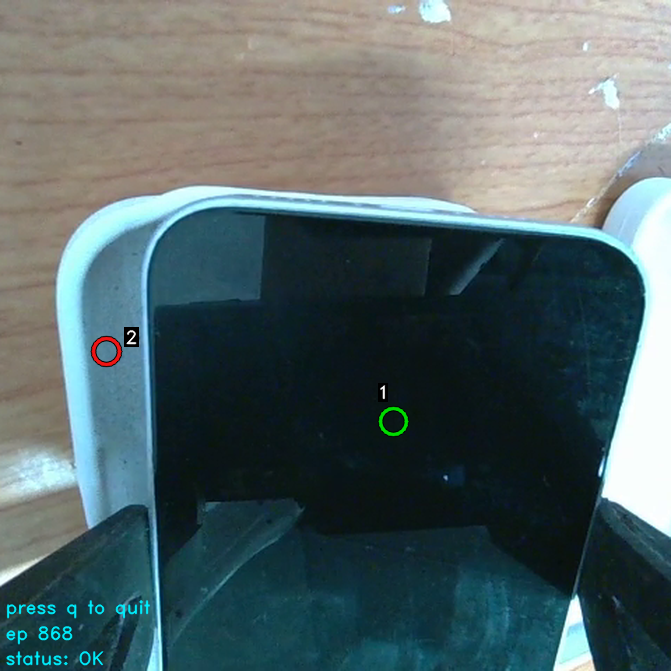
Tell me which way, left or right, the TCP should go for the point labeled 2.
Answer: left
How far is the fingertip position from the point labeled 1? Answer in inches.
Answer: 1.0 in
